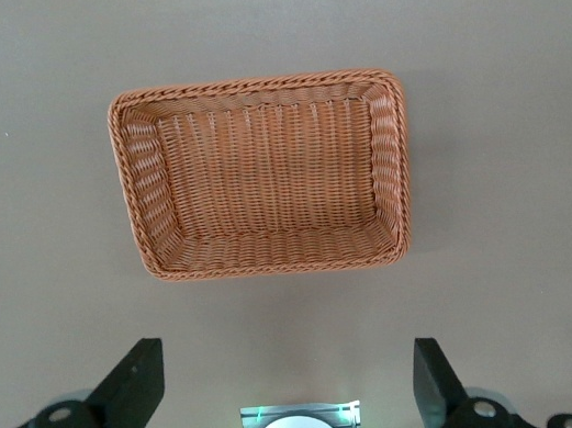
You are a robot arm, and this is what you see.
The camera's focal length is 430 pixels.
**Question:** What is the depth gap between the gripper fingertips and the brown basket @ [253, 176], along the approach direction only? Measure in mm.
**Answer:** 407 mm.

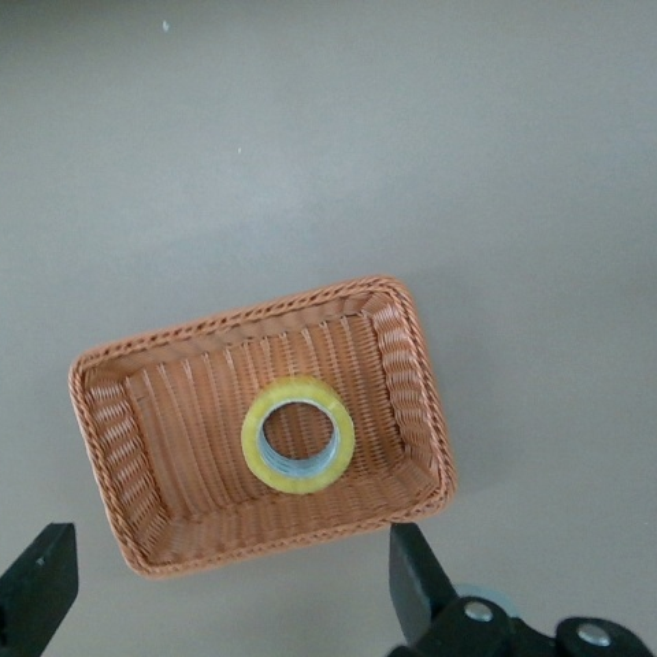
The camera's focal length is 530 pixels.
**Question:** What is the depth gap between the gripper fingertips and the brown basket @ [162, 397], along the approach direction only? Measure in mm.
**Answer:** 410 mm.

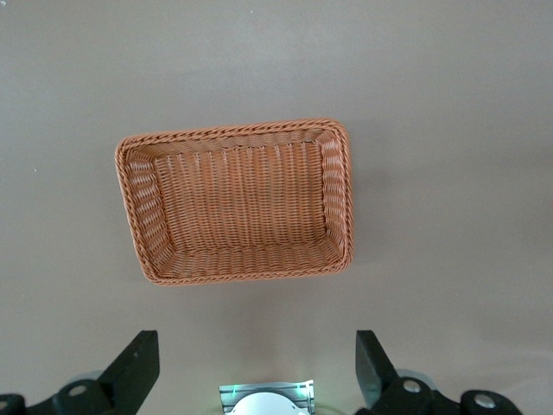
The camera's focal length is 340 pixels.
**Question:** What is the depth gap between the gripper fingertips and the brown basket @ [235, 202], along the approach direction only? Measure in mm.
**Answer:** 406 mm.

